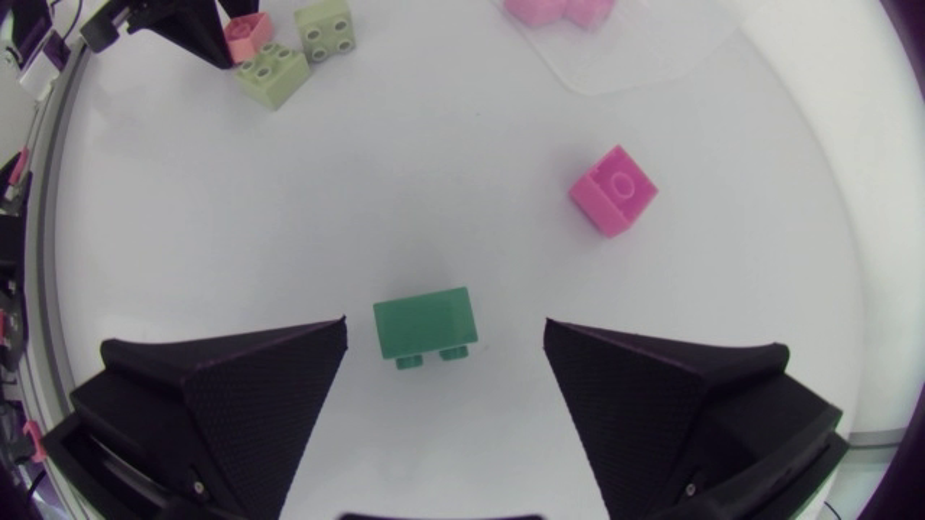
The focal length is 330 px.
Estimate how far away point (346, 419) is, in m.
0.12
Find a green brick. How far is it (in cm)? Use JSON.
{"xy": [427, 324], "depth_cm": 10.3}
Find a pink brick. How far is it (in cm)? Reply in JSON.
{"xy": [613, 191], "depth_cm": 13.6}
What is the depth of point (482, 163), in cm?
15.6
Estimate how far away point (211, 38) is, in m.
0.12
